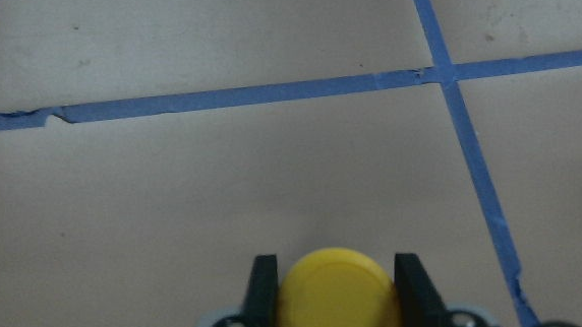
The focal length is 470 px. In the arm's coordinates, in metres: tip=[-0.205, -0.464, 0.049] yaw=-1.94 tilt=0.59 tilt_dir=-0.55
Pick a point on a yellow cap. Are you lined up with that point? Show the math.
Yellow cap: at (337, 300)
Spot straight below the gripper: (335, 284)
Gap right in the picture: about -0.003 m
Gap up in the picture: about -0.006 m
Picture right, in the arm's axes = (cos(yaw), sin(yaw)) = (cos(-1.94), sin(-1.94)) = (-0.361, -0.933)
Picture up, in the arm's axes = (-sin(yaw), cos(yaw)) = (0.933, -0.361)
Move = gap right * picture right + gap up * picture up = -0.003 * (-0.361, -0.933) + (-0.006) * (0.933, -0.361) = (-0.005, 0.005) m
Target = tip + move = (-0.205, -0.464) + (-0.005, 0.005) = (-0.210, -0.459) m
Distance to move = sqrt((-0.005)^2 + 0.005^2) = 0.007 m
Lined up (within 0.02 m)? 0.007 < 0.02, so yes
